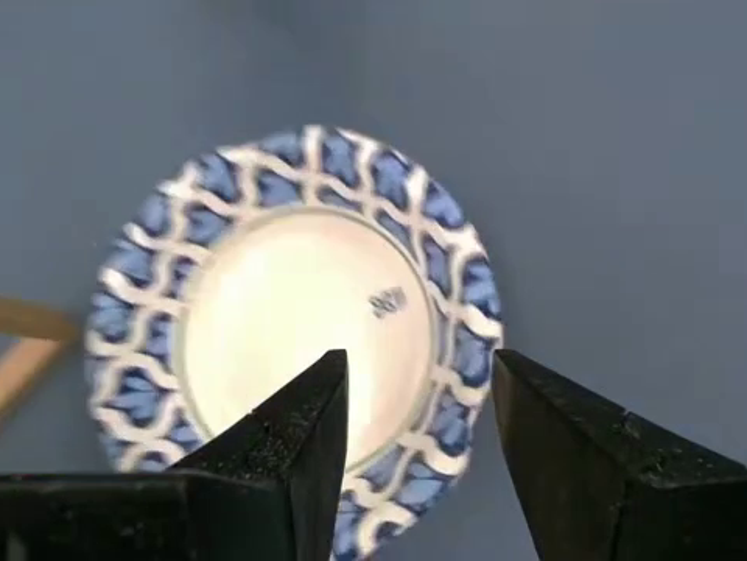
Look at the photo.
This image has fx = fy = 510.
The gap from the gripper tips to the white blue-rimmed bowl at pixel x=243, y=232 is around 6 in.
